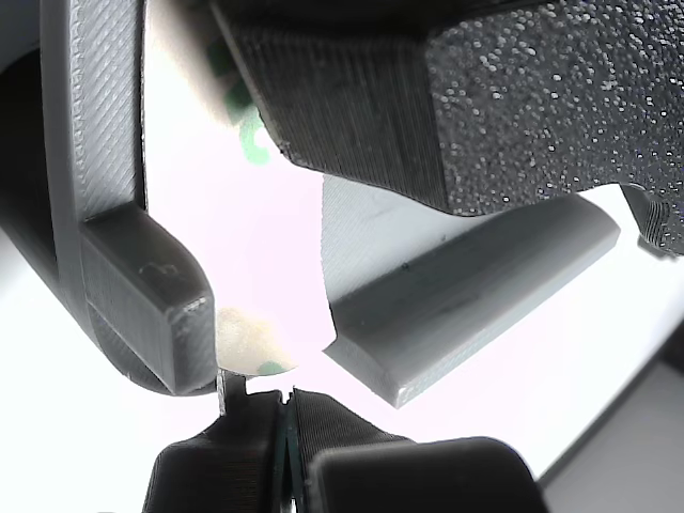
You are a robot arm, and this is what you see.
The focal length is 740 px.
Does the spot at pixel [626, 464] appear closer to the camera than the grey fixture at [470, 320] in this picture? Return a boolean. False
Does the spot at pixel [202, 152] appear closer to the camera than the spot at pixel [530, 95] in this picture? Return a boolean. False
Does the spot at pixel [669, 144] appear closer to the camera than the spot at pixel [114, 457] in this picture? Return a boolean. True
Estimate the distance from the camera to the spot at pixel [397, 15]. 6.1 centimetres
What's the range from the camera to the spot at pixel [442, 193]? 7.9 centimetres
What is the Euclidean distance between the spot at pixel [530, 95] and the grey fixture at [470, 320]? 7.6 centimetres
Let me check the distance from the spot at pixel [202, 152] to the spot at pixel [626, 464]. 85.6 centimetres
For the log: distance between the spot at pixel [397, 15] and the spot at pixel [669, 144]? 3.8 centimetres
